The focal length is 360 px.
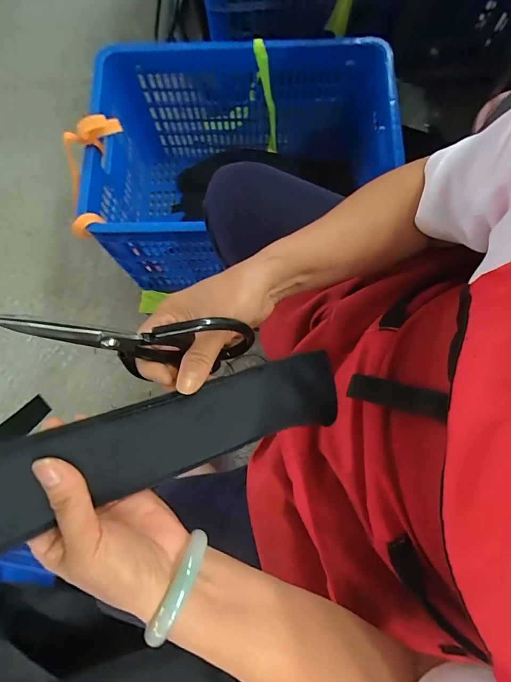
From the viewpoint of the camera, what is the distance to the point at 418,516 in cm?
29.4

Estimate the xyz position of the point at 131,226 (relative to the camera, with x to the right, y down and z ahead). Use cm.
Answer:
(-21.8, -20.1, 62.8)

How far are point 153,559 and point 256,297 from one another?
0.198 meters

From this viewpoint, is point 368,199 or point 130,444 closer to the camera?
point 130,444

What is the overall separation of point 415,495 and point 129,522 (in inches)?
8.86

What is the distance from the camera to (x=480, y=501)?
0.700 ft

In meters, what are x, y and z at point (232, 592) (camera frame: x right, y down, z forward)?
(-0.016, 0.175, 0.249)

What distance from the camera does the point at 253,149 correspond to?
2.994 ft

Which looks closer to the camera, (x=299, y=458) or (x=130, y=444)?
(x=130, y=444)

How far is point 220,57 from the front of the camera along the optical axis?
70.8cm

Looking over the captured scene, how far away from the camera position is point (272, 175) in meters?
0.463

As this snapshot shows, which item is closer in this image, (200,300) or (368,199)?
(200,300)

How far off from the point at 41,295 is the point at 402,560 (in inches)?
38.53

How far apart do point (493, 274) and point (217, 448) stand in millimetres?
235

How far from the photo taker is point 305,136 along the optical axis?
34.88 inches

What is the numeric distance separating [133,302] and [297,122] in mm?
593

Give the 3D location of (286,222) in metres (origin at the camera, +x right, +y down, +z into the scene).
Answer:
(0.044, -0.167, 0.502)

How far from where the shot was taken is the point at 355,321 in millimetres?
406

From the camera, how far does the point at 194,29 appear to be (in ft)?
3.380

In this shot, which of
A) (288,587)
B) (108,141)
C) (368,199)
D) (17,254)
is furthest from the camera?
(17,254)

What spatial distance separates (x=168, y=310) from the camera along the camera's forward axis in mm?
286

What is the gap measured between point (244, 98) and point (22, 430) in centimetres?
79.6

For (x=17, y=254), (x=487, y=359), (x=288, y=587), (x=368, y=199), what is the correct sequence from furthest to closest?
(x=17, y=254) → (x=368, y=199) → (x=288, y=587) → (x=487, y=359)
